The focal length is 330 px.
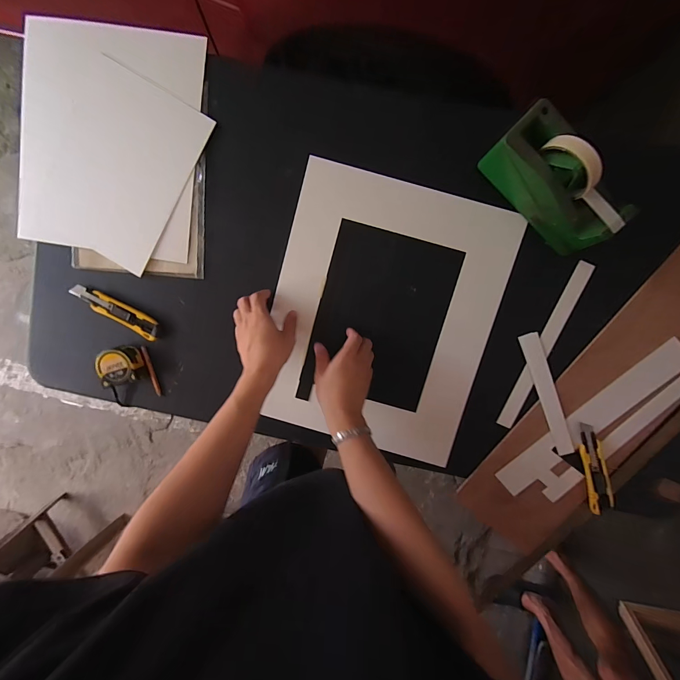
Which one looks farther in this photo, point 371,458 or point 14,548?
point 14,548

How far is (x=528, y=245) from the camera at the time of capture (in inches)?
21.26

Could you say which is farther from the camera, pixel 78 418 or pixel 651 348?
pixel 78 418

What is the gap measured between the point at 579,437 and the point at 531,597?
1.23 m

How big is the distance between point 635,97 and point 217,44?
125.3 cm

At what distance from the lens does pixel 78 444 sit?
4.657 feet

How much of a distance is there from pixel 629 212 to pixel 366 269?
1.205ft

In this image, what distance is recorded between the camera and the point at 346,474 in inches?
16.63

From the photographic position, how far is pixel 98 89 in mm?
540

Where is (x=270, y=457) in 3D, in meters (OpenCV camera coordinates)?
(-0.143, 0.242, 0.688)

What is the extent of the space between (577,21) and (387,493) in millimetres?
930

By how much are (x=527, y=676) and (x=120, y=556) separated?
2.03m

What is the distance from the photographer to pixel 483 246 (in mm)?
561

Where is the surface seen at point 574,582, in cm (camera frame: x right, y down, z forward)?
(80.0, 82.6, 114.3)

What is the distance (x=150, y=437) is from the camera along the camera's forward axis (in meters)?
1.40

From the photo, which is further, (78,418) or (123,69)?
(78,418)

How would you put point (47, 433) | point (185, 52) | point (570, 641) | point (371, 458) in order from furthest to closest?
point (47, 433)
point (570, 641)
point (185, 52)
point (371, 458)

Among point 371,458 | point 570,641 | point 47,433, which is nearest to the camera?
point 371,458

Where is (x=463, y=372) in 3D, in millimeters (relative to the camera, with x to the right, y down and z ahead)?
(215, 57, 578)

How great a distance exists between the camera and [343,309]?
22.95 inches

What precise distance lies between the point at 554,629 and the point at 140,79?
2.00m

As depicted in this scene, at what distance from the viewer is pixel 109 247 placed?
0.57 m

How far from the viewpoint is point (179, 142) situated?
552mm
